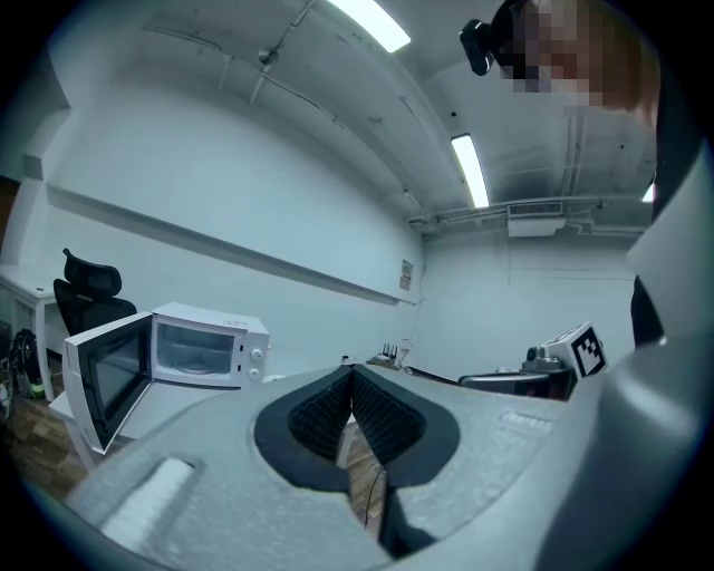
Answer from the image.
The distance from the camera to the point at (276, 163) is 1.45 metres.
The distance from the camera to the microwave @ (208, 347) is 0.65 metres.
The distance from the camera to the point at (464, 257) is 2.99 metres.
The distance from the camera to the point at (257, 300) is 1.54 metres.
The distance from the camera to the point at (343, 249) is 2.09 metres.
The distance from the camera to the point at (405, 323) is 3.25 metres.
